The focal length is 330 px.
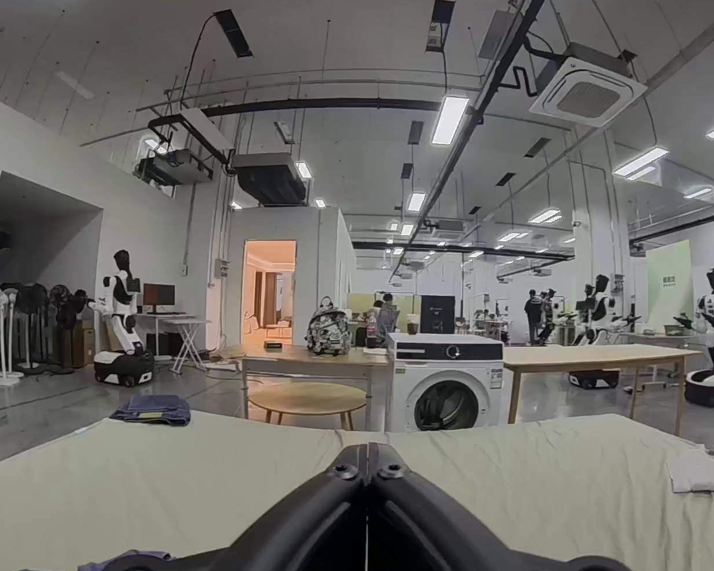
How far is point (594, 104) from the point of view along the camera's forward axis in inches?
105.62

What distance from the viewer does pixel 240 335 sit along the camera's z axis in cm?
653.4

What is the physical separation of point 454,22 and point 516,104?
93.64 inches

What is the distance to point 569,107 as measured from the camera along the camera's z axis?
9.453 ft

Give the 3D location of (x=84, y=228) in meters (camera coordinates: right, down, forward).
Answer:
(-4.284, -0.945, 4.022)

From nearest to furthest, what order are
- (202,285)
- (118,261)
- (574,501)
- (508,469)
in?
(574,501), (508,469), (118,261), (202,285)

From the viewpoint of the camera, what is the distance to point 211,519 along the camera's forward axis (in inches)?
19.61

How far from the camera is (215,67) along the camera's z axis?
16.017 feet

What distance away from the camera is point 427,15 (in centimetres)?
381.9

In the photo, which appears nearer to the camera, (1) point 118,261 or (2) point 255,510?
(2) point 255,510

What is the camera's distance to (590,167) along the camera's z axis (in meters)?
5.848

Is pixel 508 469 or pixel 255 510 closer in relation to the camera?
pixel 255 510

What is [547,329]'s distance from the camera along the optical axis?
620.8 centimetres

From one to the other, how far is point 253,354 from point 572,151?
7025 mm

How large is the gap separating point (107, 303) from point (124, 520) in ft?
11.808

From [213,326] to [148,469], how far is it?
19.790 ft

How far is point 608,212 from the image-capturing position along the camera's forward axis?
5.695m

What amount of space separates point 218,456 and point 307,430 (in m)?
0.366

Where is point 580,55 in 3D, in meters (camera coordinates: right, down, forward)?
(2.081, -2.207, 2.159)

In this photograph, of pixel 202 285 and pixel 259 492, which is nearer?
pixel 259 492

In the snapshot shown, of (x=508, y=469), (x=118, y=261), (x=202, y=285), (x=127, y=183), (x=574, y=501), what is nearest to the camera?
(x=574, y=501)

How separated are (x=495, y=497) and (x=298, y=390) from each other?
167.9 centimetres

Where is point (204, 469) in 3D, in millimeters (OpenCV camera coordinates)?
(-389, 461, 696)
